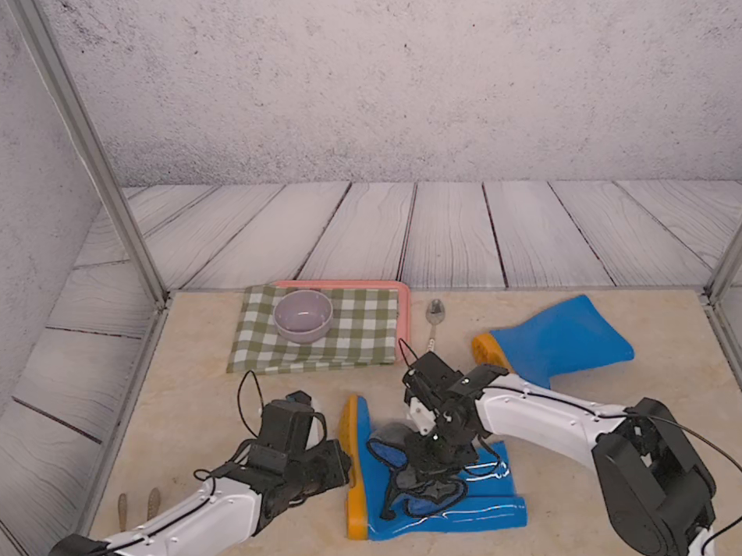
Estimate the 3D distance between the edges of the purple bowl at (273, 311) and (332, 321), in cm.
11.8
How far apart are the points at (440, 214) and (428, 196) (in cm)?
5.0
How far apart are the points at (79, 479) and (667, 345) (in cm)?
108.7
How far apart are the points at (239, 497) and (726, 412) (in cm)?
85.7
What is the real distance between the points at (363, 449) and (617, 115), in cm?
69.0
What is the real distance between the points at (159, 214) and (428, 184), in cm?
51.5
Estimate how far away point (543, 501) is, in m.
0.932
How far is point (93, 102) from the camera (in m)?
0.955
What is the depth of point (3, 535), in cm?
79.3
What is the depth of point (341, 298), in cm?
121.1
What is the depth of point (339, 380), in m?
1.088
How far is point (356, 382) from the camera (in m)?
1.082
